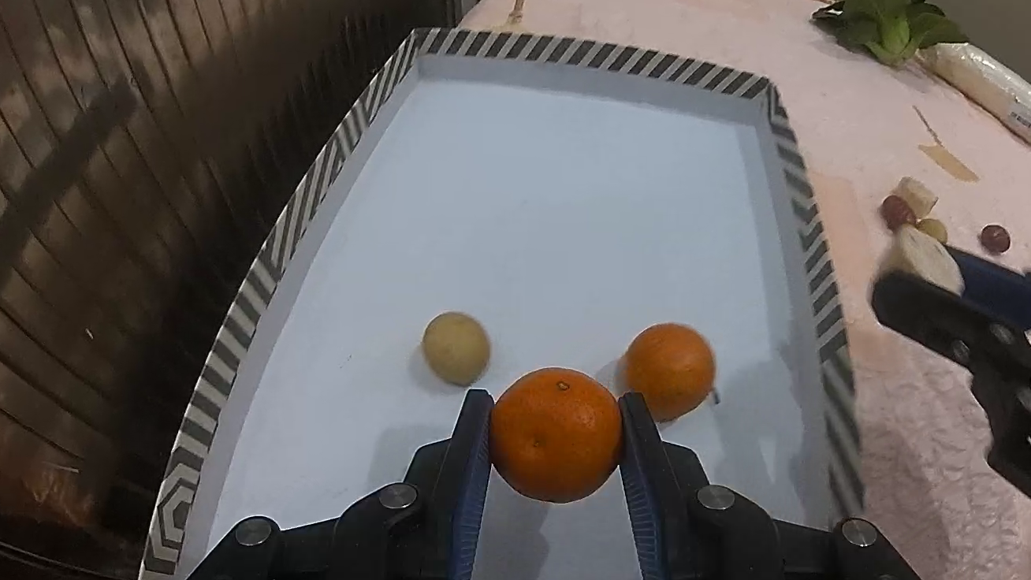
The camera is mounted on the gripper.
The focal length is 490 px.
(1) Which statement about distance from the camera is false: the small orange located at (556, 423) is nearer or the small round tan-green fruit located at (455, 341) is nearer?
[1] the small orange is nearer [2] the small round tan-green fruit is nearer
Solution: [2] the small round tan-green fruit is nearer
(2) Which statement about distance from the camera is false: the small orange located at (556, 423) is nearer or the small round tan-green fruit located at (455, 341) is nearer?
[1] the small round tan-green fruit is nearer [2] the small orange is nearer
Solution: [1] the small round tan-green fruit is nearer
